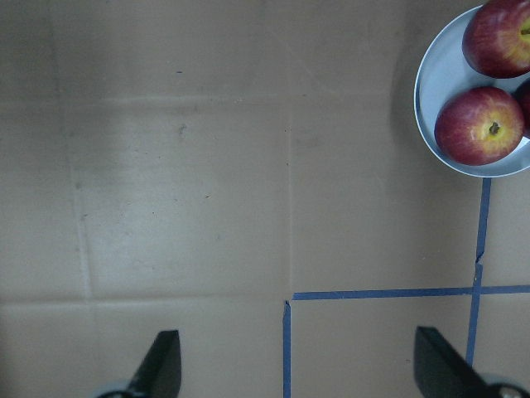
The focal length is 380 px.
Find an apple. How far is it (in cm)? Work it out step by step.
Pixel: (479, 126)
Edge pixels: (464, 91), (493, 161)
Size in pixels = √((493 - 464)² + (161 - 91)²) = 76 px
Physical size ≈ 7.5 cm
Depth = focal length × physical size / size in pixels = 380 × 7.5 / 76 = 37.5 cm
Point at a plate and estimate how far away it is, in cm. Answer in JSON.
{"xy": [445, 75], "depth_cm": 41.8}
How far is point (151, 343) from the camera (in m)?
0.482
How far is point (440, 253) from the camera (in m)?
0.465
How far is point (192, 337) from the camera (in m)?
0.481
